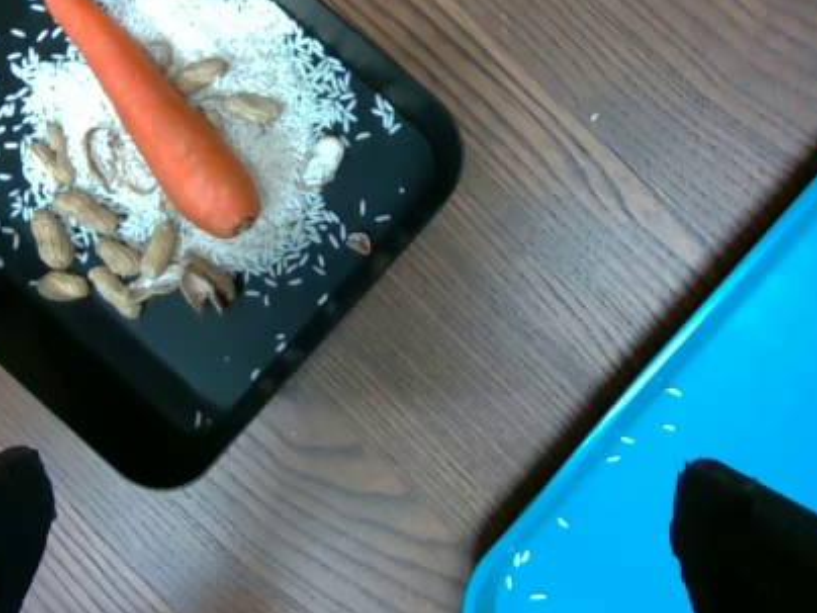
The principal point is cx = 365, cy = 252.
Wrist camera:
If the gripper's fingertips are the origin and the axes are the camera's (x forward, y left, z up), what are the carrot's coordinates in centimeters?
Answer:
(14.2, 5.6, 5.9)
